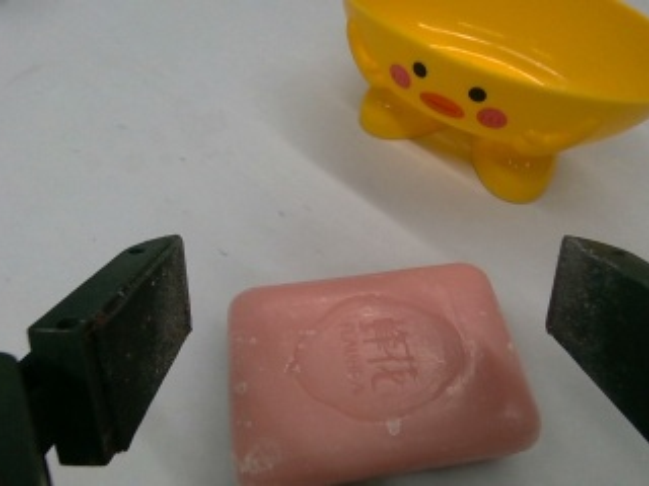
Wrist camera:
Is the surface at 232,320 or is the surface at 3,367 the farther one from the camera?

surface at 232,320

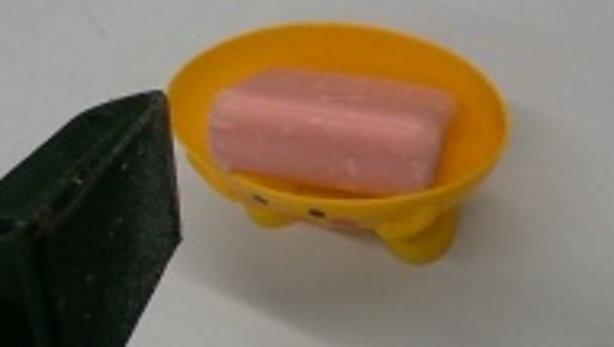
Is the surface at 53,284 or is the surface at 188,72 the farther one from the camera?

surface at 188,72

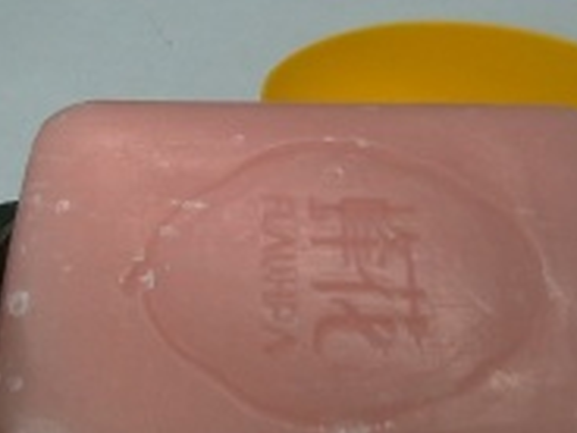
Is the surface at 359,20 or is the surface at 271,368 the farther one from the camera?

surface at 359,20

